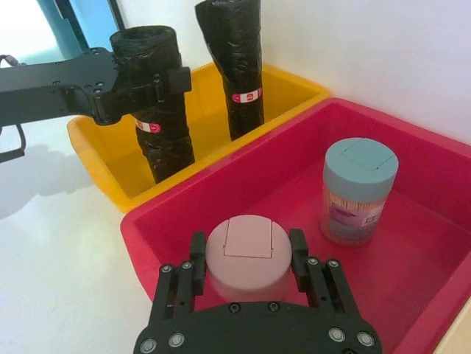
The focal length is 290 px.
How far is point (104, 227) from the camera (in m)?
0.295
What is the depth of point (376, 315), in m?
0.203
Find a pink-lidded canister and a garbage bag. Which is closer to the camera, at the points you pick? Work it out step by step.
Pink-lidded canister: at (246, 258), depth ≈ 15.6 cm
Garbage bag: at (158, 125), depth ≈ 25.5 cm
Depths: 15.6 < 25.5
Answer: pink-lidded canister
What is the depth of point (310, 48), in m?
0.315
